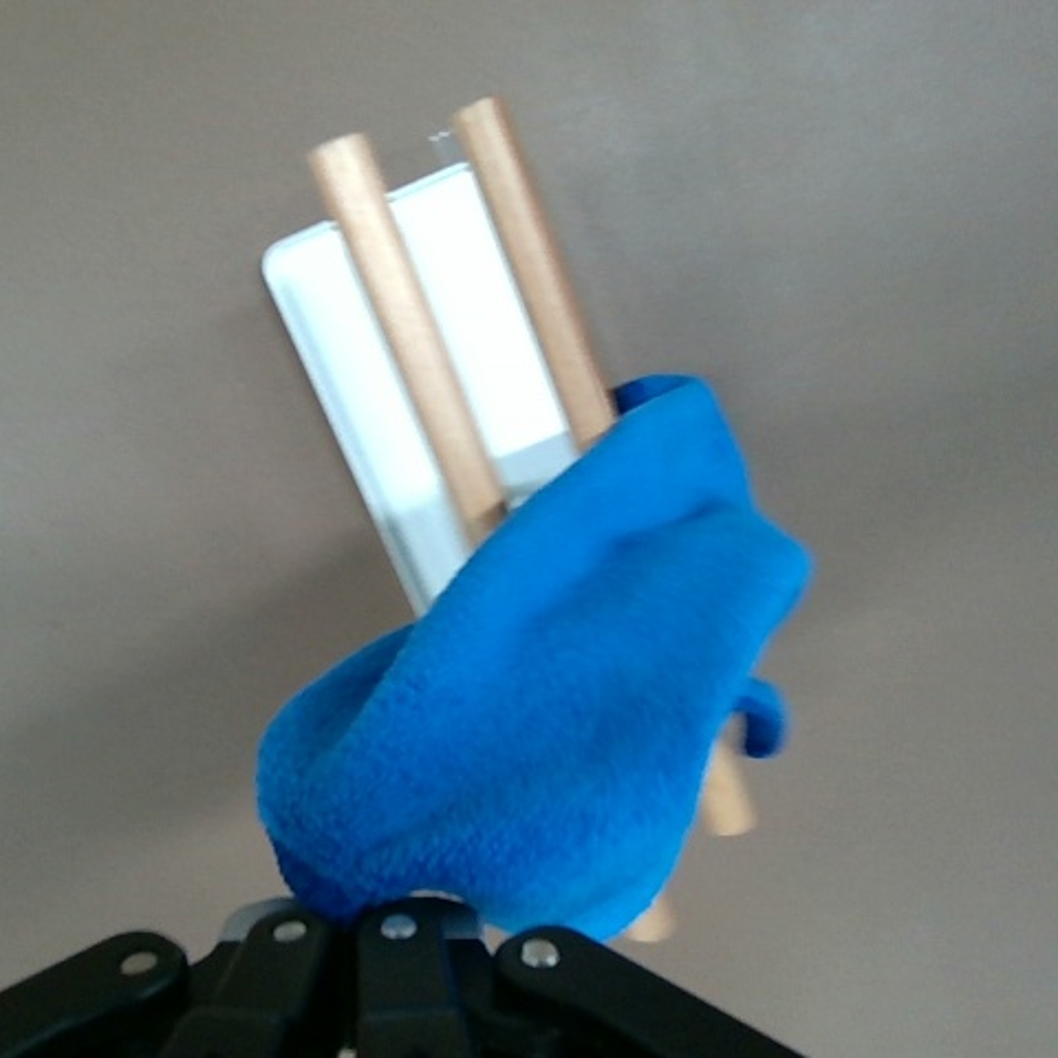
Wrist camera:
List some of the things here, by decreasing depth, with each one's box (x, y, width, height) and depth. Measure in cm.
1. white plastic tray: [262, 165, 313, 448]; 27.9 cm
2. wooden dowel: [624, 893, 53, 50]; 25.4 cm
3. wooden dowel: [452, 97, 304, 738]; 22.4 cm
4. wooden dowel: [309, 134, 198, 413]; 19.8 cm

